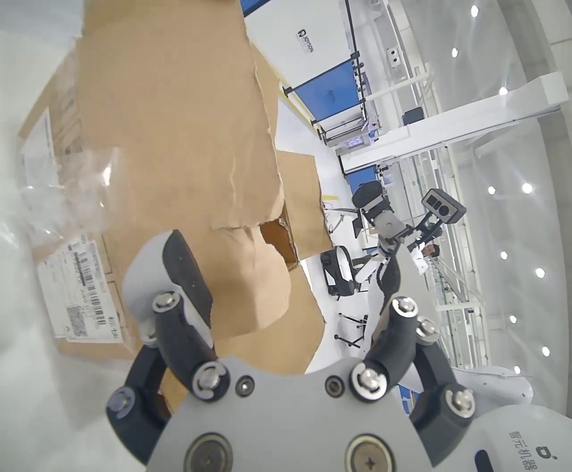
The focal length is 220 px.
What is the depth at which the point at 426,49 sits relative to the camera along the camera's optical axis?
229.38 inches

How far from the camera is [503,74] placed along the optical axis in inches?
187.00

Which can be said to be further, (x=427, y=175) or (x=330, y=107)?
(x=427, y=175)

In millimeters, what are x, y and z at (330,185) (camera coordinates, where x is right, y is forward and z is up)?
(831, 4542, 1068)

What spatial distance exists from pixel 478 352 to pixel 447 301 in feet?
5.684

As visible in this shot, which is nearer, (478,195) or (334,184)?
(334,184)

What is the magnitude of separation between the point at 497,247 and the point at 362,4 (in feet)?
28.423

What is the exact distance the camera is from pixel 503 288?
20.857ft

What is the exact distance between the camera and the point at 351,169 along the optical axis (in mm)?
6287

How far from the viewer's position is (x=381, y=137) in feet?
19.168

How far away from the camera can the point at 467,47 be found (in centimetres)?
531.3

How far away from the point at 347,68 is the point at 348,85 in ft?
1.303

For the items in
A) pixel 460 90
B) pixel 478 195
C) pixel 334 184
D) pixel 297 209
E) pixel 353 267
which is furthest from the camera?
pixel 478 195

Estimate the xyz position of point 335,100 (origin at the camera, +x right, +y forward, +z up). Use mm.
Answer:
(737, 3547, 2283)

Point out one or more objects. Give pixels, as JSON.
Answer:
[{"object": "white shipping label", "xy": [84, 290]}]

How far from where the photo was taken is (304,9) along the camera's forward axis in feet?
6.049

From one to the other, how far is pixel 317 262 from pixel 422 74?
6.785 meters

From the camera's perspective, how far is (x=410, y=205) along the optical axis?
7.545 metres
